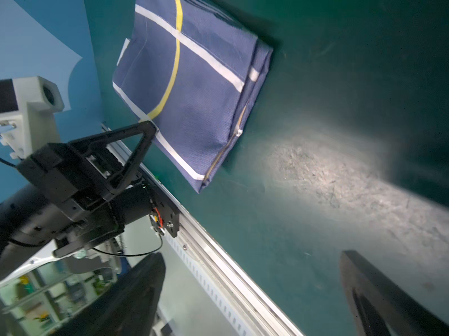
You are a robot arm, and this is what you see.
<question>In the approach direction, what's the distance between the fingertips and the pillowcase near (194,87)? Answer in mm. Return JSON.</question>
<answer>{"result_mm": 150}</answer>
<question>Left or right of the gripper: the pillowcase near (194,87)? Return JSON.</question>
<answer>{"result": "left"}</answer>
